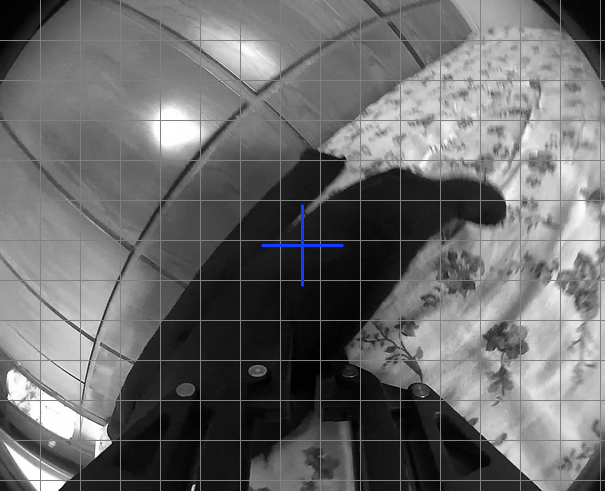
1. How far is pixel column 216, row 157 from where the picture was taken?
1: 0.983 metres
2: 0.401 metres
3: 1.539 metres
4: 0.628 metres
2
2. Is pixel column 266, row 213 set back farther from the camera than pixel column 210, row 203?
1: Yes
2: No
2
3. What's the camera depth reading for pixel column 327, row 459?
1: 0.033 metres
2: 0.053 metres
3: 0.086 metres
3
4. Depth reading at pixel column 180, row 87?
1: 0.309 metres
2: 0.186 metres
1
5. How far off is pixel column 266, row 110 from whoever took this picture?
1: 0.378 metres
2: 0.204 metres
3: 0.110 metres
1
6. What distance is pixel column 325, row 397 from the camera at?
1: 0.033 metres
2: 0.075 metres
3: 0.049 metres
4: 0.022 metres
2
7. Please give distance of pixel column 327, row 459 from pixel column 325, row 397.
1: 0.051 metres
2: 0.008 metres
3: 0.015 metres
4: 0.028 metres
1
